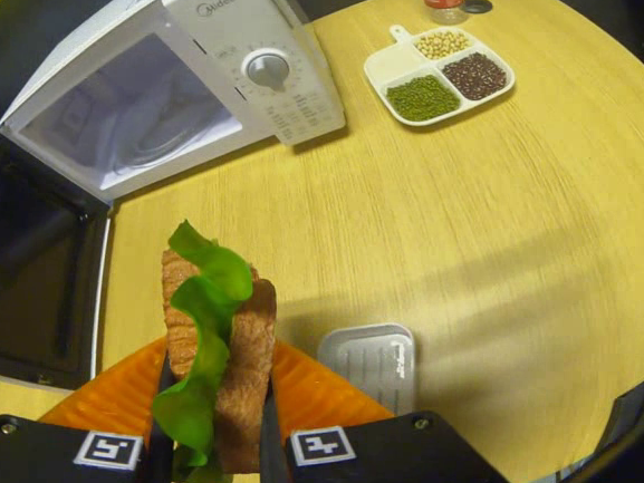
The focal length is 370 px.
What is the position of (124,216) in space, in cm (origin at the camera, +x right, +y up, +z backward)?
(-29.6, 3.7, -48.1)

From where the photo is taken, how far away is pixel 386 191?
350mm

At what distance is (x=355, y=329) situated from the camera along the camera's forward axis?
280 mm

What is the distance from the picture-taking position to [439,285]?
0.29 m

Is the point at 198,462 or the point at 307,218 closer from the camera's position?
the point at 198,462

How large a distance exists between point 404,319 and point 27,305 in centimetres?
39.0

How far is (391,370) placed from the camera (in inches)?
10.33

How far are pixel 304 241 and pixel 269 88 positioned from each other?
17.5cm

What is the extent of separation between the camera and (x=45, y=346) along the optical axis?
0.30 metres

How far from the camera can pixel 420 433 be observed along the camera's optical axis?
76 millimetres

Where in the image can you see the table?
(553, 206)

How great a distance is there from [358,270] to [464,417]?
178mm

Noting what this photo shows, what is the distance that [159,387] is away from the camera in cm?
9.8

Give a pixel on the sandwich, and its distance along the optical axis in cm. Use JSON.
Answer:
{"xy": [218, 340], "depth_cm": 10.5}

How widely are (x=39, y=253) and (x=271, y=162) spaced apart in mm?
323

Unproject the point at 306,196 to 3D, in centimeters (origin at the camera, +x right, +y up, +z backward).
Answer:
(-1.6, 5.4, -38.4)

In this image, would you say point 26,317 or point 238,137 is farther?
point 238,137

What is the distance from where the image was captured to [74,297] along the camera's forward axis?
0.37 meters

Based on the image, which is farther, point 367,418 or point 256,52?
point 256,52
